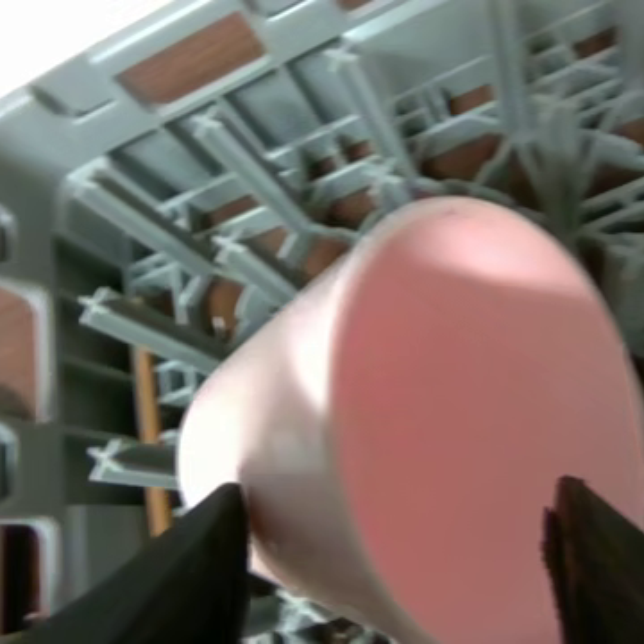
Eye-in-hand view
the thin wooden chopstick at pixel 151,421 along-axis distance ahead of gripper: 14.3 centimetres
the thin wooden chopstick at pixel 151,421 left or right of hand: left
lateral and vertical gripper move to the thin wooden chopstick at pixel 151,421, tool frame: 10.7 centimetres to the left, 7.7 centimetres down
